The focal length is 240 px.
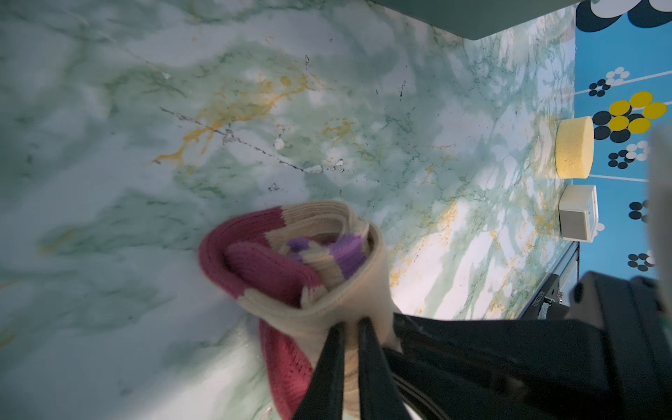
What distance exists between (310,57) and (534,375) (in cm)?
15.1

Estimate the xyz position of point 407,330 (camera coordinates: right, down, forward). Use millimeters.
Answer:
(24, 52, 96)

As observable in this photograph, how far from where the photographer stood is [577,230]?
0.443 metres

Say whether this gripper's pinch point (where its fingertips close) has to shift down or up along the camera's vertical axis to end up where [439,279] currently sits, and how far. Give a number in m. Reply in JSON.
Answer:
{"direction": "down", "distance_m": 0.019}

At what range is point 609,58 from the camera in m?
0.478

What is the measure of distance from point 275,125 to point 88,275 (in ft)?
0.277

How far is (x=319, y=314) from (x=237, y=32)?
113mm

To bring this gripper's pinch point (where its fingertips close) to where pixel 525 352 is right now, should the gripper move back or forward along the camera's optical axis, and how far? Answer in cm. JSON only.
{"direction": "back", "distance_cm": 1.9}

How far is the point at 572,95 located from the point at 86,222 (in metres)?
0.704

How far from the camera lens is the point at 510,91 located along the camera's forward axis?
0.284 meters

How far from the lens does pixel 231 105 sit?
10.2cm

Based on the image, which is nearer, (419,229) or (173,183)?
(173,183)

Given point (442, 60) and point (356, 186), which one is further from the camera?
point (442, 60)

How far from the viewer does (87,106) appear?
3.01 inches

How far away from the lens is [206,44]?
95 mm

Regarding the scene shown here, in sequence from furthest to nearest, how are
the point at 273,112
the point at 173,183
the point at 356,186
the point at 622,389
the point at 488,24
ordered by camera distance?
1. the point at 488,24
2. the point at 356,186
3. the point at 273,112
4. the point at 173,183
5. the point at 622,389

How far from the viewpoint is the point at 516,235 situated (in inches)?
12.47

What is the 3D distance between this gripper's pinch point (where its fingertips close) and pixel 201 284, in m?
0.064

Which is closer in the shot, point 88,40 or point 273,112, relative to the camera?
point 88,40

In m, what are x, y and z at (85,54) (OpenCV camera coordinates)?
(-0.086, -0.042, 0.076)

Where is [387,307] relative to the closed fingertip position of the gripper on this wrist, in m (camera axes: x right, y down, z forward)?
(0.016, -0.008, 0.001)

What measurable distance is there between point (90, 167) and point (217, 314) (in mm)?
68

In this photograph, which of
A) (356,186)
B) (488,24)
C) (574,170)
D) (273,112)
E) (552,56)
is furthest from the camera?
(574,170)

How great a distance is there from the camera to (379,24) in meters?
0.151

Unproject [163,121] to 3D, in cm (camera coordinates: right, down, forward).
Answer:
(-7.1, -2.5, 8.8)

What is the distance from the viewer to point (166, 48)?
0.088 m
